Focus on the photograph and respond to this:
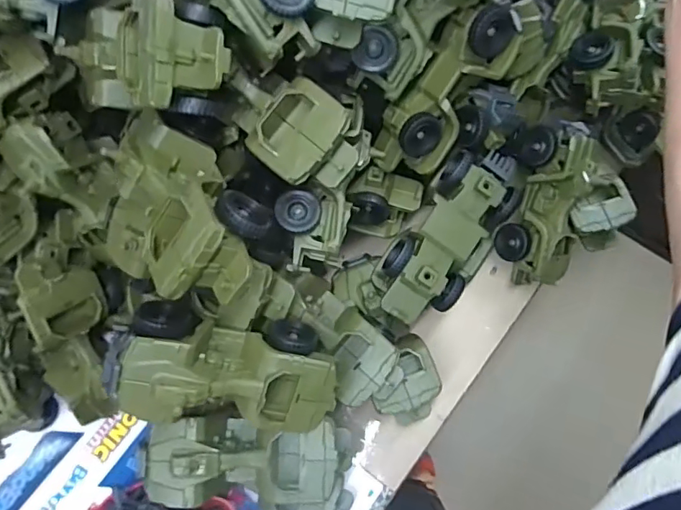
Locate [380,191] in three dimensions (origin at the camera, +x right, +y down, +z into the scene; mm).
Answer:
(44, -69, 547)

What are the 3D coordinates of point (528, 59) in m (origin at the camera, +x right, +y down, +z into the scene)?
(0.208, -0.216, 0.546)

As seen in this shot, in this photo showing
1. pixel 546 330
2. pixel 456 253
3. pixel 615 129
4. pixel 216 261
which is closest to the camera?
pixel 216 261

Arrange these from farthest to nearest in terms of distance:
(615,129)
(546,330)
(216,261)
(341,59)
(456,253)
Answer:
(546,330)
(615,129)
(456,253)
(341,59)
(216,261)

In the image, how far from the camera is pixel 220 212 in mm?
395

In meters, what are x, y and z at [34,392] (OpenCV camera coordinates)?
(-0.336, 0.152, 0.584)

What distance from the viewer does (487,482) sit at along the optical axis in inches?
51.91

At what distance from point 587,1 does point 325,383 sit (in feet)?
1.692

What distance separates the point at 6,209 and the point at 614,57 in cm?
66.3

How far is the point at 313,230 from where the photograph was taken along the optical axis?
0.486 meters

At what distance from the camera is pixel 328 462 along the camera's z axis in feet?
1.531

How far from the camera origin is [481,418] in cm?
137.9

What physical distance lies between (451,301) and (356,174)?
16.6cm

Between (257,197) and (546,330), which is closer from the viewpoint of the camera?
(257,197)

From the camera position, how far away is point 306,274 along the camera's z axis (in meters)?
0.520

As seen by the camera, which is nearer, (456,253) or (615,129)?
(456,253)

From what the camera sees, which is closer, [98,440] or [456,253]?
[456,253]

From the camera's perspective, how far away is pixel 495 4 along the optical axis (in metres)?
0.450

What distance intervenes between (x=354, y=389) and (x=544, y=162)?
1.066ft

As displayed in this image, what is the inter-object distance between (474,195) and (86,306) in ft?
1.468

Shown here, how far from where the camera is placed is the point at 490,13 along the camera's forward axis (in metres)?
0.442

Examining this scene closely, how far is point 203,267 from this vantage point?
14.75 inches

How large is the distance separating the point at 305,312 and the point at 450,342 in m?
0.205
